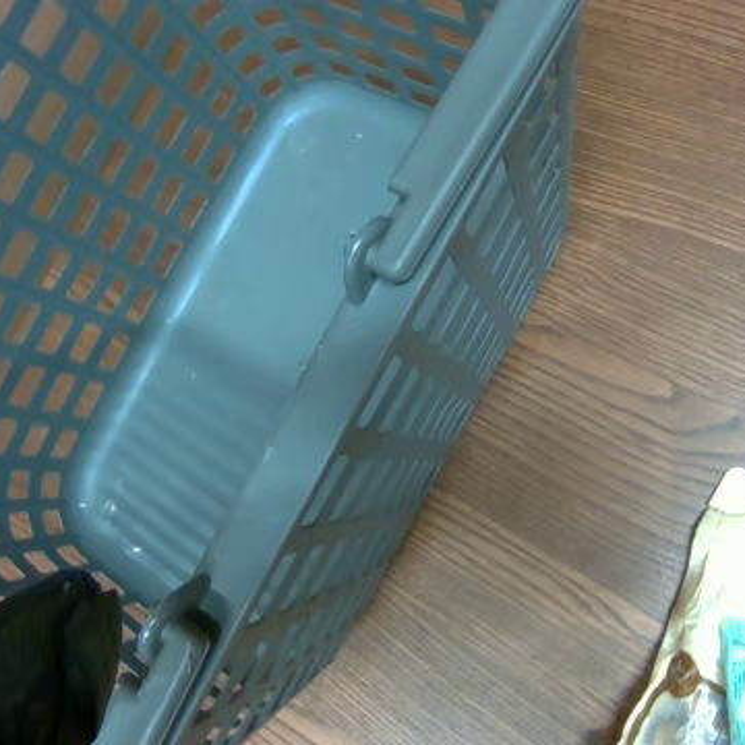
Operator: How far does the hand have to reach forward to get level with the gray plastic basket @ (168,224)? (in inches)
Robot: Roughly 14.3 inches.
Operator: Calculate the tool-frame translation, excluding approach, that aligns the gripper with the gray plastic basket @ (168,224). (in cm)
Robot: The in-plane displacement from the gripper axis to the gray plastic basket @ (168,224) amounts to 17.2 centimetres left and 3.2 centimetres down.
